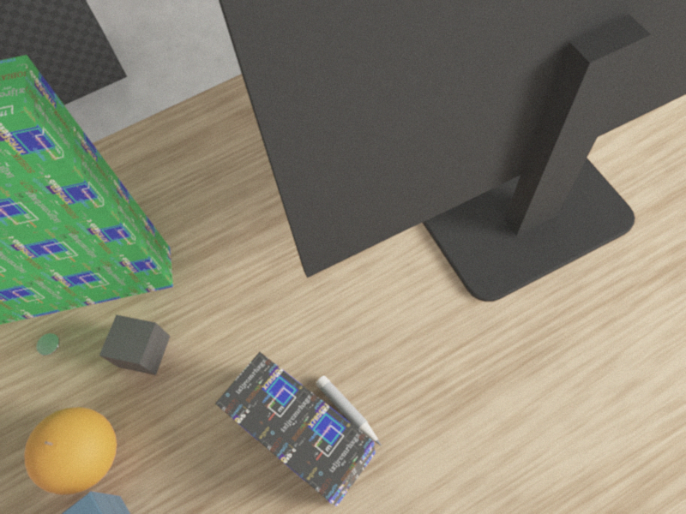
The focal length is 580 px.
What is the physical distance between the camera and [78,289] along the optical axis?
0.634m

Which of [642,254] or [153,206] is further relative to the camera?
[153,206]

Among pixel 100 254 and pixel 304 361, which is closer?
pixel 100 254

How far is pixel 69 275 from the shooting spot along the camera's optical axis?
0.604 metres

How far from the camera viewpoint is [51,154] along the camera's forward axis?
0.441 meters

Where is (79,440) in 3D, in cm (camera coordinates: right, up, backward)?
(-24.5, -17.1, -53.6)

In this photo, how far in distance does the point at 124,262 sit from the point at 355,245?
0.247 m

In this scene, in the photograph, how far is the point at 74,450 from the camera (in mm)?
531

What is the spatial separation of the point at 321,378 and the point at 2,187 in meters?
0.342

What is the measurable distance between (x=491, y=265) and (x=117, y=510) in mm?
457

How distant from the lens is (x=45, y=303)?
648mm

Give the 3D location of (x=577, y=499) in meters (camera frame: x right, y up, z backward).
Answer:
(0.223, -0.231, -0.548)

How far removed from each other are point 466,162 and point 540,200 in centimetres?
13.2

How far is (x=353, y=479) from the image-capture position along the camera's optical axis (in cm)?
54.5

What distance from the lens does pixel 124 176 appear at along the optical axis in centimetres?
75.2

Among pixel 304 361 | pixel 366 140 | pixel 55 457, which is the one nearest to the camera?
pixel 366 140

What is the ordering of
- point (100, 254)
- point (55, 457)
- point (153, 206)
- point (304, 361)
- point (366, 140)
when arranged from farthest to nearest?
point (153, 206) > point (304, 361) > point (100, 254) > point (55, 457) > point (366, 140)

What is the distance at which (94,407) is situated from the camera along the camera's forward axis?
620mm

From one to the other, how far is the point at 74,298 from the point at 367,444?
37.5 centimetres

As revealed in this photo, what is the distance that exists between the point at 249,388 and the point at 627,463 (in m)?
0.372

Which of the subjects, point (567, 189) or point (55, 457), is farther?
point (567, 189)

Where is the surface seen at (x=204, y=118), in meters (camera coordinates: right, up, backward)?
(-0.189, 0.189, -0.786)

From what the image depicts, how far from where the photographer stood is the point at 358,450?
0.503m
